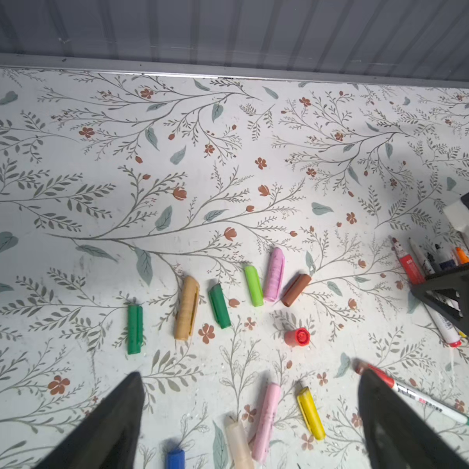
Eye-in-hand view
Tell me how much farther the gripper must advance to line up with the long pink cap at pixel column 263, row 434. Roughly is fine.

7 centimetres.

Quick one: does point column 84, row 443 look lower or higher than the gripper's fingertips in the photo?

Lower.

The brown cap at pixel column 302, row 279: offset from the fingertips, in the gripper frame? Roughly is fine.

6 centimetres to the right, 9 centimetres down, 19 centimetres forward.

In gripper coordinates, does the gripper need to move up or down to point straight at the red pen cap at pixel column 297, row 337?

Down.

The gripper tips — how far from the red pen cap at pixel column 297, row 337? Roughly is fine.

18 centimetres.

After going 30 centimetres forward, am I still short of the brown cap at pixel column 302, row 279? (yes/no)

No.

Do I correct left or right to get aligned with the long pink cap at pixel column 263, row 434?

Right.

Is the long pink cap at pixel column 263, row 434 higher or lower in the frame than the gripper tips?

Lower.

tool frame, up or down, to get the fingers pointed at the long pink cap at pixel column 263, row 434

Down.

